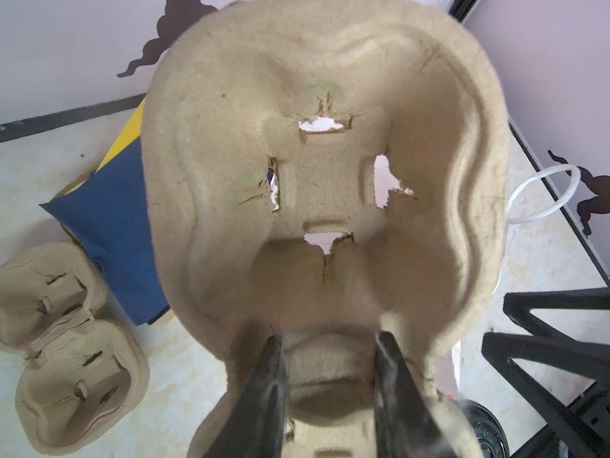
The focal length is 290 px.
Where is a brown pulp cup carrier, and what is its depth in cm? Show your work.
Location: (84, 379)
Endpoints: (11, 260), (105, 431)
Size in the image = √((105 − 11)² + (431 − 260)²) = 195 px
Real size ≈ 21.0 cm
Depth = focal length × real size ÷ size in the image = 290 × 21.0 ÷ 195 = 31.2 cm
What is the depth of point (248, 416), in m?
0.062
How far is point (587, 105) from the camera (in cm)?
54.2
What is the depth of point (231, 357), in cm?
9.2
